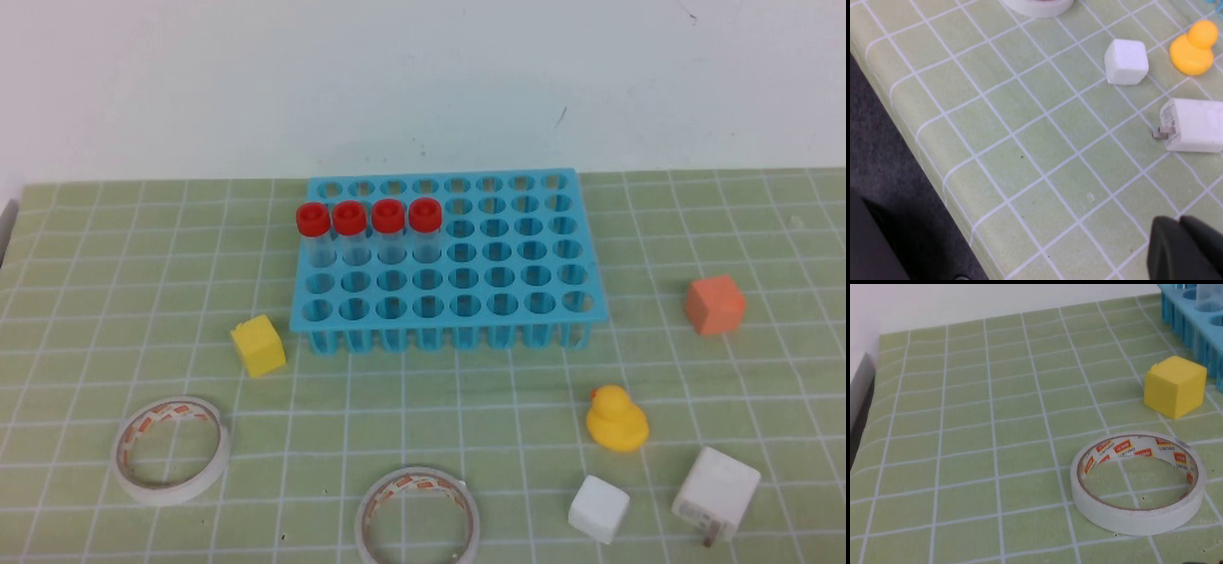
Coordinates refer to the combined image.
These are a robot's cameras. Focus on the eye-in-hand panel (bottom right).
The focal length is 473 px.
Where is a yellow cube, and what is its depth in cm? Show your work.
Pixel: (1176, 386)
Edge pixels: (1144, 383), (1204, 391)
Span in the image = √((1204 - 1144)² + (391 - 383)²) = 61 px
Actual span ≈ 5.3 cm
Distance = focal length · actual span / span in the image = 473 · 5.3 / 61 = 41.1 cm
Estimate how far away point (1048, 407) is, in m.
0.47
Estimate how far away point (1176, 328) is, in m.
0.56
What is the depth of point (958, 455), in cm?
42.4
